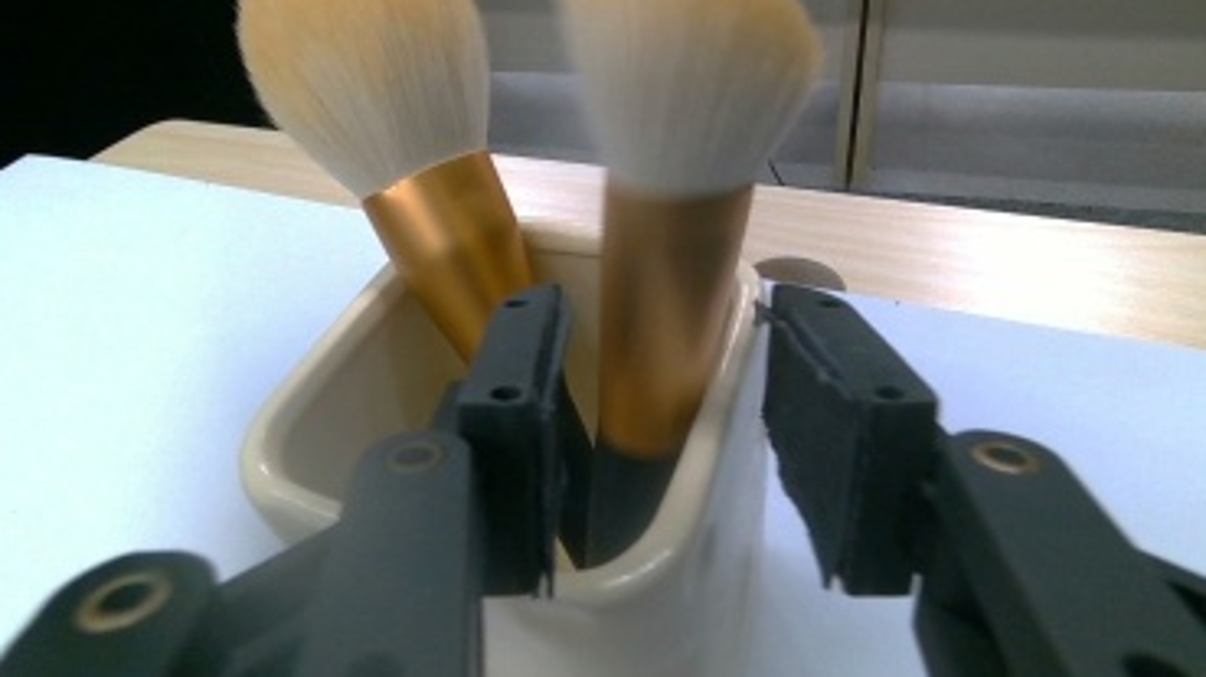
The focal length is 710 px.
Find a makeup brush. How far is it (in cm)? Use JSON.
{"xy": [361, 34], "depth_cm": 12.4}
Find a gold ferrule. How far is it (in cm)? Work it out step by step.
Pixel: (442, 217)
Opposite edges: (406, 284), (517, 228)
Size in the image = sqrt((517 - 406)**2 + (284 - 228)**2) = 124 px
Physical size ~ 2.6 cm
Distance = focal length * physical size / size in the image = 710 * 2.6 / 124 = 14.9 cm
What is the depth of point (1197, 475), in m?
0.21
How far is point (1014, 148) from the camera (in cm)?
138.7
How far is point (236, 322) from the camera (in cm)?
32.9
